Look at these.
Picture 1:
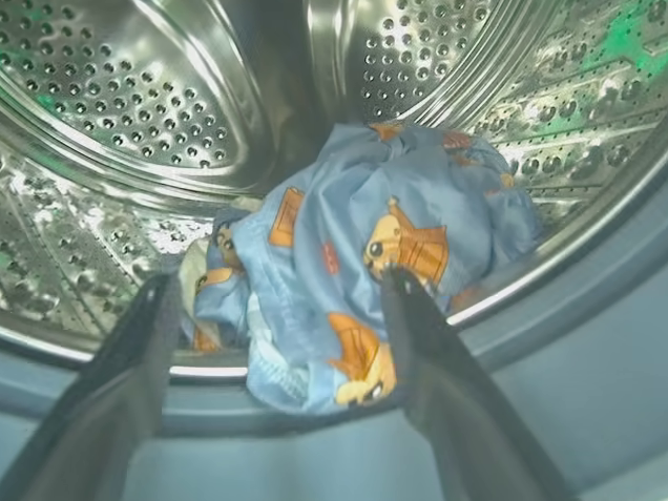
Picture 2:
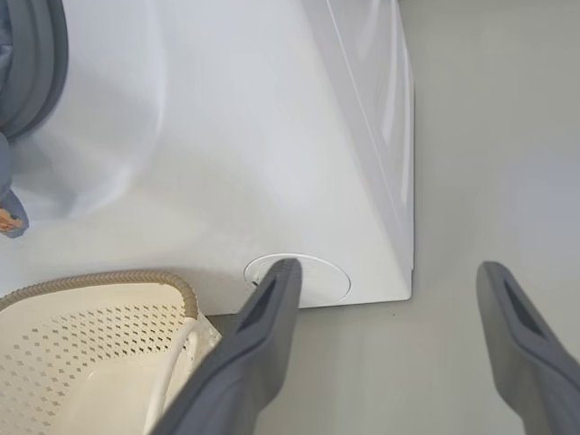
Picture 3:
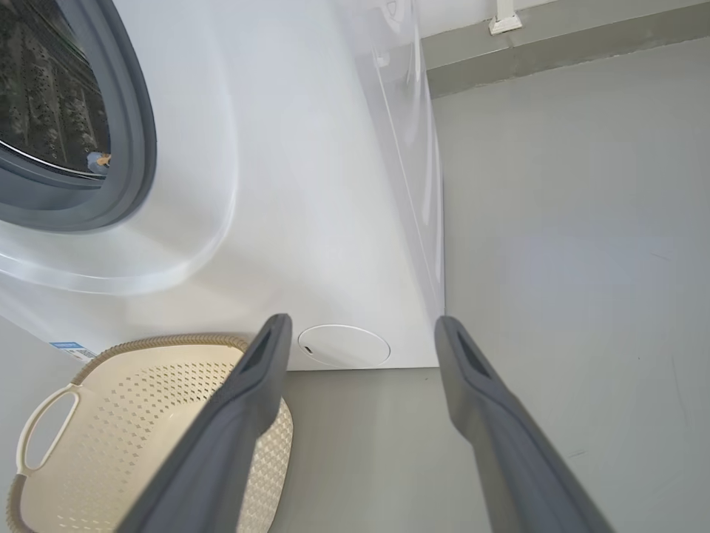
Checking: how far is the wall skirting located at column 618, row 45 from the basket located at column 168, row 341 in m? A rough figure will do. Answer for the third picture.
1.02 m

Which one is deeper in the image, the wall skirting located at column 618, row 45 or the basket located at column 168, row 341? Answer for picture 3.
the wall skirting

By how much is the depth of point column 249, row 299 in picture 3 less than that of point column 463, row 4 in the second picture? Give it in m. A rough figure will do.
0.45 m

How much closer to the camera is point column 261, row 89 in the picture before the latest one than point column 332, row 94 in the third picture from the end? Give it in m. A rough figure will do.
0.16 m

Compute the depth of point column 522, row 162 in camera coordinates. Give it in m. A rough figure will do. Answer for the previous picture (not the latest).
0.53 m

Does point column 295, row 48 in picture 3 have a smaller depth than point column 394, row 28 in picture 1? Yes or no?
yes

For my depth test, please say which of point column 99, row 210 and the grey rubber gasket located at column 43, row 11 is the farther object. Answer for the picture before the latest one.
point column 99, row 210

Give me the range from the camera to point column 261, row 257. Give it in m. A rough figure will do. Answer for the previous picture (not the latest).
0.43 m

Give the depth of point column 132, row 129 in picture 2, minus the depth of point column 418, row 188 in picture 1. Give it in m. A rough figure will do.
0.09 m

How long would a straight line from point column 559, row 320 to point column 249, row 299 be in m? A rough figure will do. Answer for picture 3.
0.36 m

